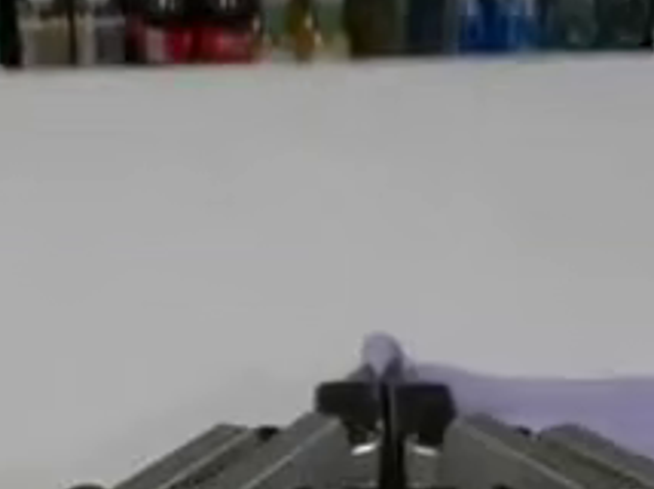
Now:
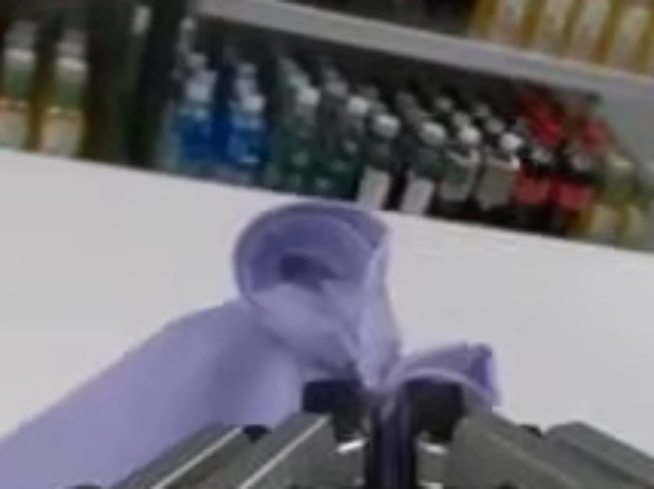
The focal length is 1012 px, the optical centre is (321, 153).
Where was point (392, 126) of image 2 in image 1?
out of view
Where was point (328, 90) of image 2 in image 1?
out of view
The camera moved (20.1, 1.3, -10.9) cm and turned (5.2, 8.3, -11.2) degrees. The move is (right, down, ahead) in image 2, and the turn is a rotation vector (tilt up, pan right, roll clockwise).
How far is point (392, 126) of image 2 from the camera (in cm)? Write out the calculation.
Match in image 1: out of view, so can't triangulate
Estimated depth ≈ 154.9 cm
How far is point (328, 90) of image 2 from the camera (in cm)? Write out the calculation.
Match in image 1: out of view, so can't triangulate
Estimated depth ≈ 157.5 cm
